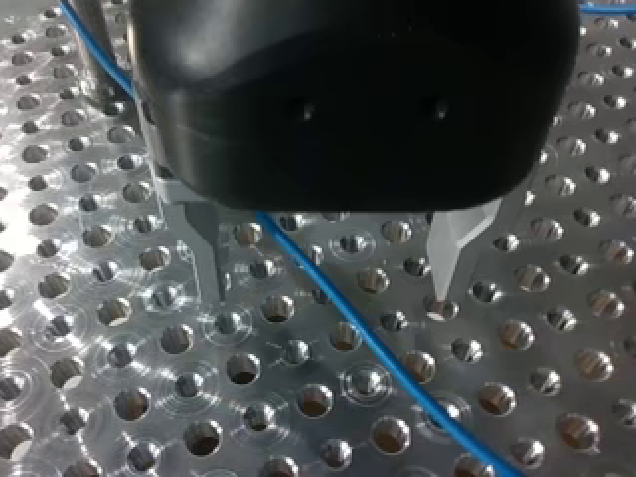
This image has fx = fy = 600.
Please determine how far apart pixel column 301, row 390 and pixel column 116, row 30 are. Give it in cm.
17 centimeters

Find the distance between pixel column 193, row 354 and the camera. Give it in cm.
16 centimeters

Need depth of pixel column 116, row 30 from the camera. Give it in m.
0.24 meters

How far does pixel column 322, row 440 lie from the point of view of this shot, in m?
0.14 meters

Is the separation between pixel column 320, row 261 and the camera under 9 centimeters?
nope

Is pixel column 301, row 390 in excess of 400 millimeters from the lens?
nope

